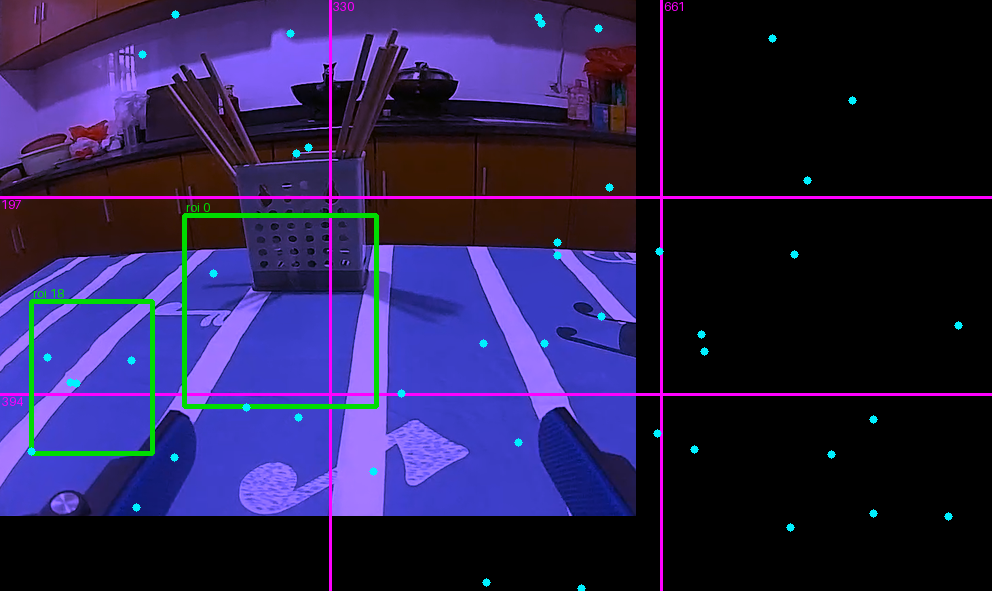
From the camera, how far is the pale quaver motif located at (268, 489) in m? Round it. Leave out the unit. 0.2
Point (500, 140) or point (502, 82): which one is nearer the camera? point (500, 140)
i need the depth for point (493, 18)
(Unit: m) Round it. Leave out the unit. 1.7
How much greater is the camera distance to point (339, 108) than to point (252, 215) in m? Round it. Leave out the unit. 1.2
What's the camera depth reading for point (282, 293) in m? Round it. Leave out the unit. 0.5
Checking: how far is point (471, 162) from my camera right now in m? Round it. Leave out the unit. 1.5
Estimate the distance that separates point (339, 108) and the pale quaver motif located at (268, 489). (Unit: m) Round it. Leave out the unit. 1.7
